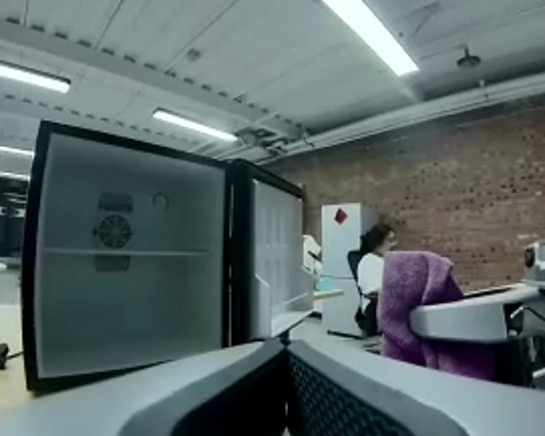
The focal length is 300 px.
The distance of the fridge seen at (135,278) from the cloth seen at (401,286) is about 0.67 metres.
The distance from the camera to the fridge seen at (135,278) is 0.73 metres.
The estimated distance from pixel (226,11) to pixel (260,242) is 2.17 metres.
